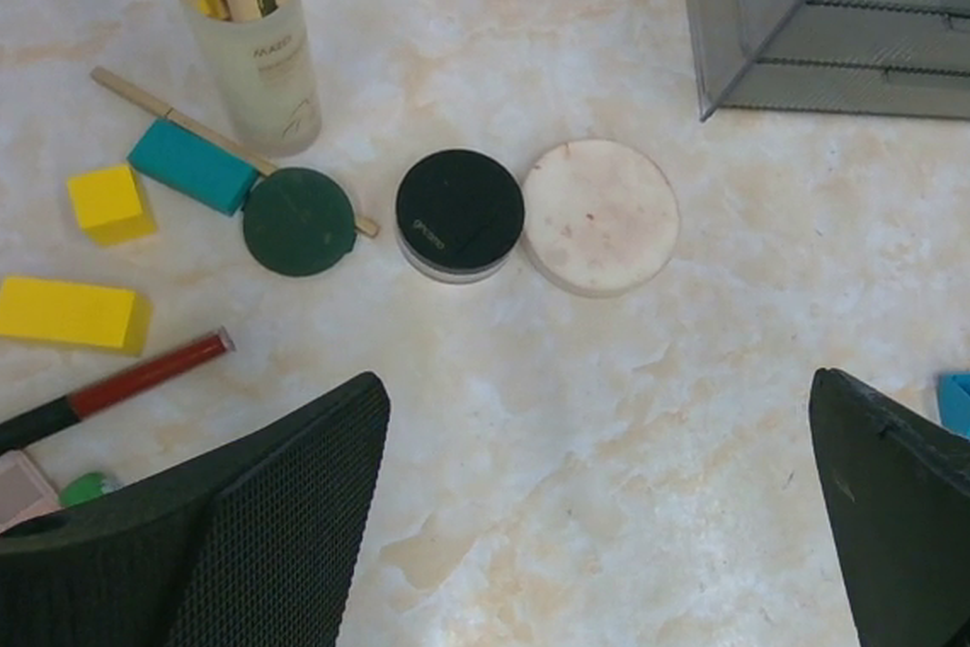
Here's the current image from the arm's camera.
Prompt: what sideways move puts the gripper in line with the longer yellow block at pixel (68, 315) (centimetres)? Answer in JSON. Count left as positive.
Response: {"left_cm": 21.9}

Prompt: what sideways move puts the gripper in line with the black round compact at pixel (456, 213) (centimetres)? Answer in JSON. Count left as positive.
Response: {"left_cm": 6.8}

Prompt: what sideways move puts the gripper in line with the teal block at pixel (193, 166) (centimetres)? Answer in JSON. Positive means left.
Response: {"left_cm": 19.0}

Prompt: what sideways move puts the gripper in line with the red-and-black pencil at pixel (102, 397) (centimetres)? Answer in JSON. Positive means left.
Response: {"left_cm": 21.0}

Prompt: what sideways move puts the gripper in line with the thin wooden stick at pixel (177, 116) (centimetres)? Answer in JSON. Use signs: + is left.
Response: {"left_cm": 20.4}

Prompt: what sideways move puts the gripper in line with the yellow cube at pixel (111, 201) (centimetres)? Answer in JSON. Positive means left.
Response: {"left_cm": 21.2}

